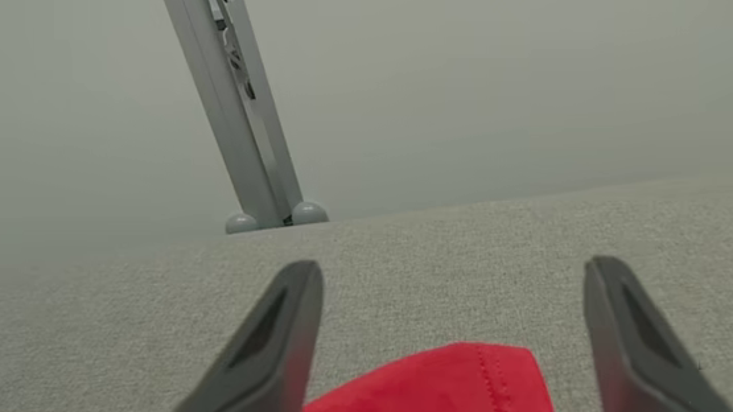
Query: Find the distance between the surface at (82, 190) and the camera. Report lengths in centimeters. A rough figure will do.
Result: 78 cm or so.
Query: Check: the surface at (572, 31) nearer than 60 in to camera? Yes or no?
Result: Yes.
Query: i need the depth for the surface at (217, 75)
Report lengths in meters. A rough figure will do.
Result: Approximately 0.70 m.
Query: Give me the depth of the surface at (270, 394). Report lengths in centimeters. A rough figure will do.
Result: Close to 8 cm.
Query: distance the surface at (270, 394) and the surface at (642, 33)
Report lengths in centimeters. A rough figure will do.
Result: I'd say 62 cm.
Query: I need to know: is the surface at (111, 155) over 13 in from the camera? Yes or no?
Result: Yes.
